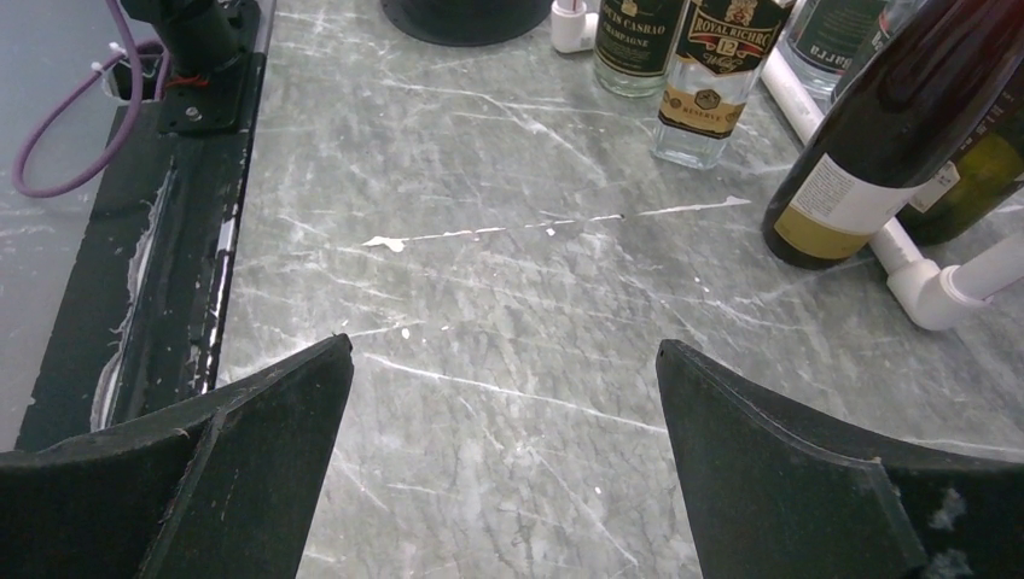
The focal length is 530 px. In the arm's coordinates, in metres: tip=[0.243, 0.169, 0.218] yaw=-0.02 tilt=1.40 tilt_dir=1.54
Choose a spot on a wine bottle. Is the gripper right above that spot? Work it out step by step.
Wine bottle: pixel (908, 111)
Going straight down, the gripper lands at: (507, 486)
Error right in the picture ~ 0.224 m
Error up in the picture ~ 0.173 m
Picture right, in the arm's axes = (cos(yaw), sin(yaw)) = (cos(-0.02), sin(-0.02)) = (1.000, -0.020)
Picture up, in the arm's axes = (-sin(yaw), cos(yaw)) = (0.020, 1.000)
Move = error right * picture right + error up * picture up = 0.224 * (1.000, -0.020) + 0.173 * (0.020, 1.000) = (0.227, 0.169) m
New position = tip + move = (0.243, 0.169) + (0.227, 0.169) = (0.470, 0.338) m
Length of the move = sqrt(0.227**2 + 0.169**2) = 0.283 m
Lined up (within 0.02 m)? 0.283 >= 0.02, so no
